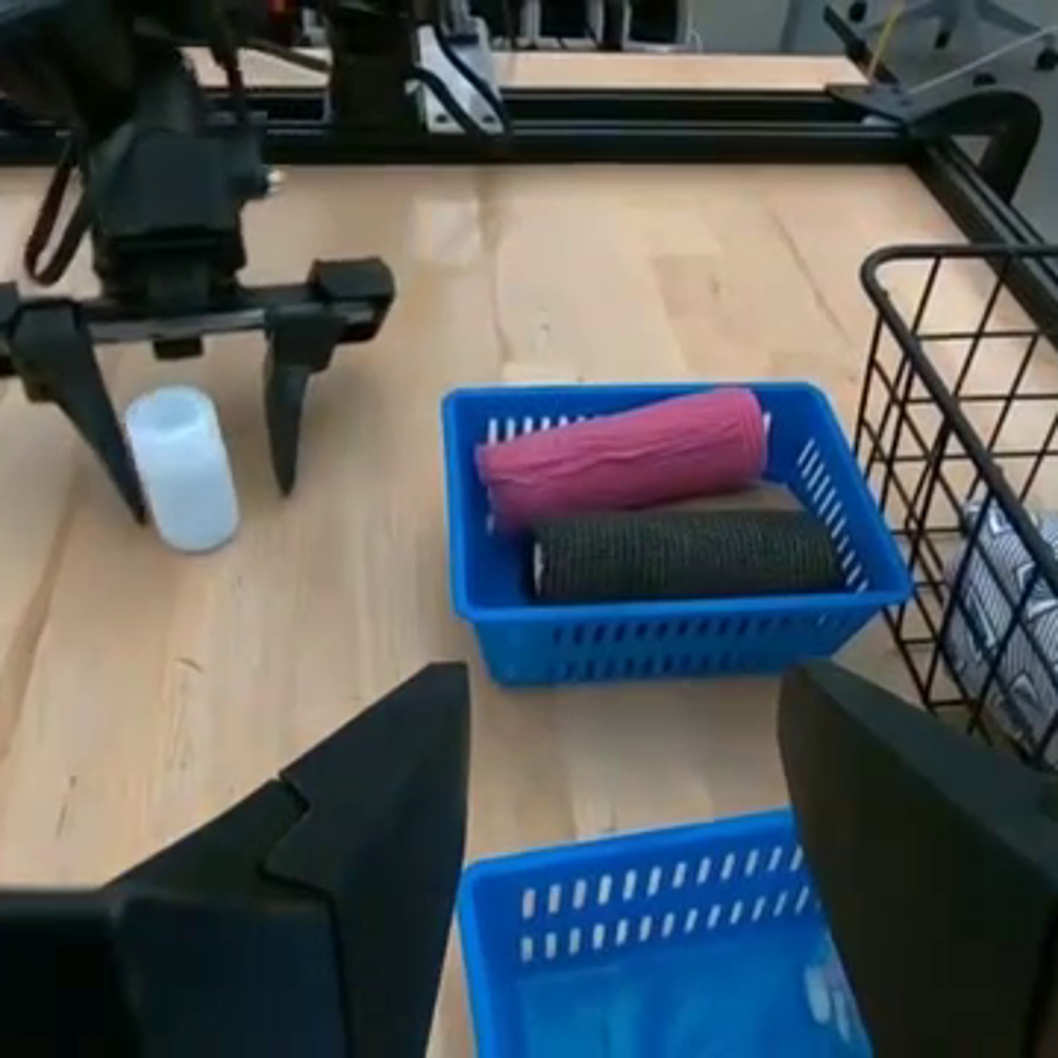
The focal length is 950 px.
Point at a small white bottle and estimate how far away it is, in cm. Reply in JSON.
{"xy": [177, 442], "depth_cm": 36.0}
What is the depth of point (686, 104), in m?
0.663
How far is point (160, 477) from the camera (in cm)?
36.5
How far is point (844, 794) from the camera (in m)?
0.088
